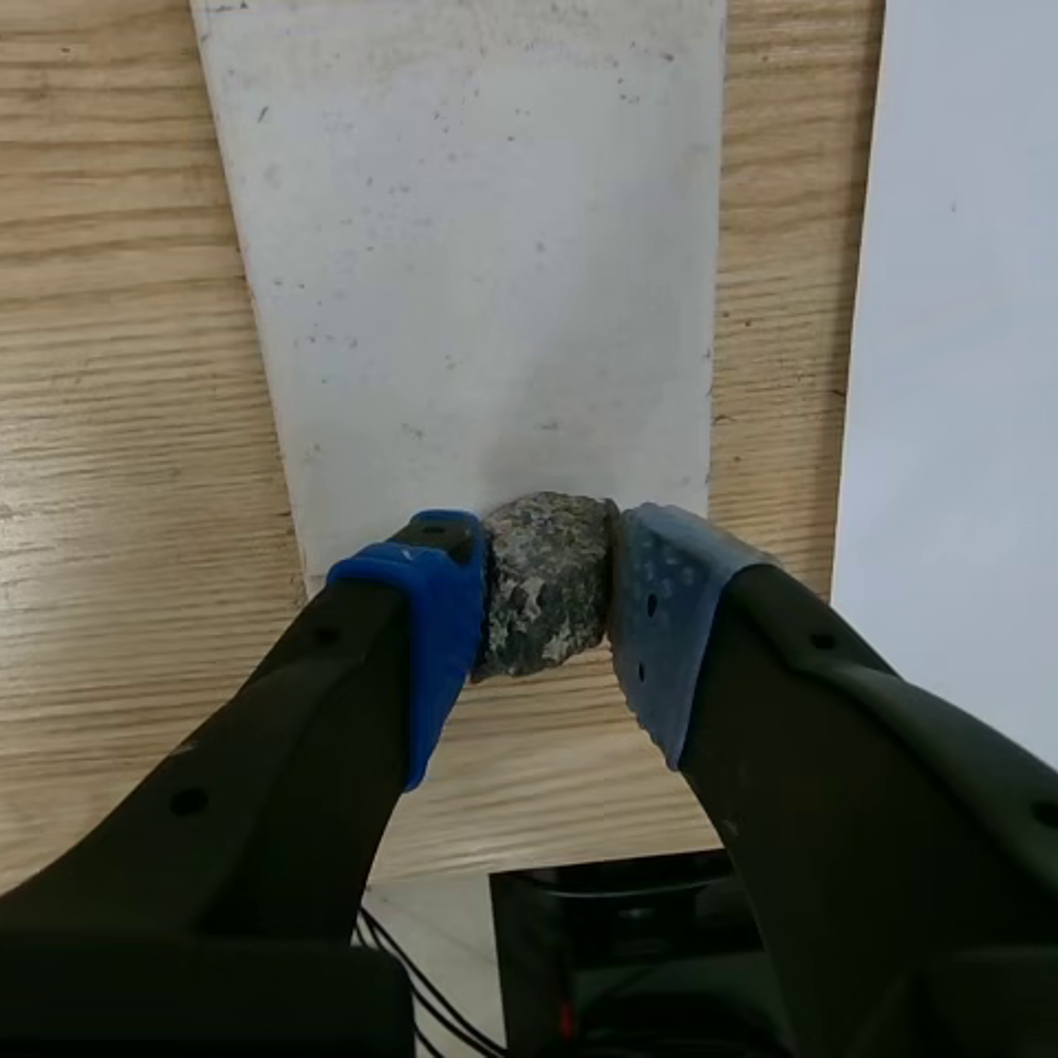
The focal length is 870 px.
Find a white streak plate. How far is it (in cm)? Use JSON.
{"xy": [477, 265], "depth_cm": 10.8}
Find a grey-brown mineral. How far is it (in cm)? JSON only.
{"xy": [547, 578], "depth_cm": 13.8}
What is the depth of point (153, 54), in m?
0.107
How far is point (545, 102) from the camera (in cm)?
9.9
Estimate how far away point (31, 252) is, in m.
0.117
